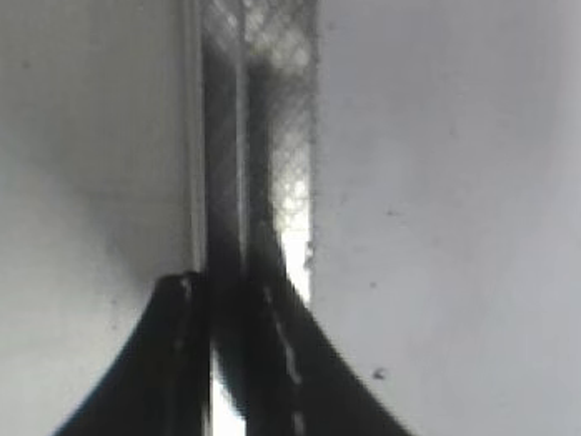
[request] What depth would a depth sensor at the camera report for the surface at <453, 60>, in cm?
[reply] 12.2
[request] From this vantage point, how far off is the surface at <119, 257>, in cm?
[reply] 12.4
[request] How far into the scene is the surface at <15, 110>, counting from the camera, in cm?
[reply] 11.1
